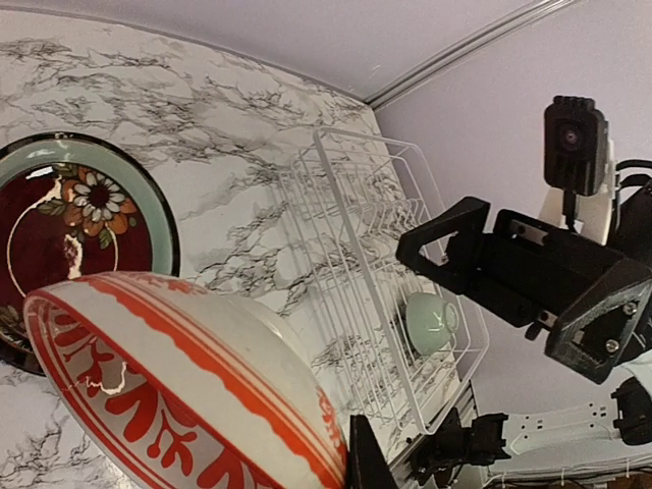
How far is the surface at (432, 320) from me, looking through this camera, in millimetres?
556 millimetres
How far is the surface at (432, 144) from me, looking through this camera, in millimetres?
757 millimetres
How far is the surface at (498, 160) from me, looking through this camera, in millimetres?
661 millimetres
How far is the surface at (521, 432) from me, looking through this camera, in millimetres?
437 millimetres
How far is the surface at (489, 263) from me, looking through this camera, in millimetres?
223 millimetres
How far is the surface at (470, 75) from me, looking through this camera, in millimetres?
674 millimetres
